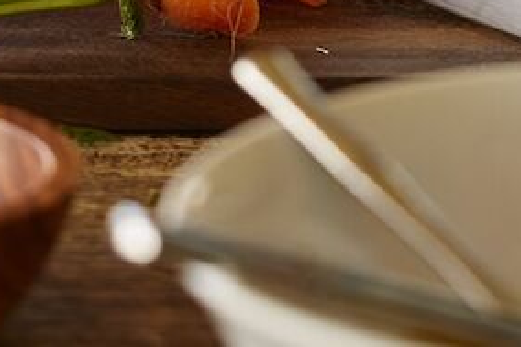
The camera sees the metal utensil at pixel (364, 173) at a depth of 91 centimetres.
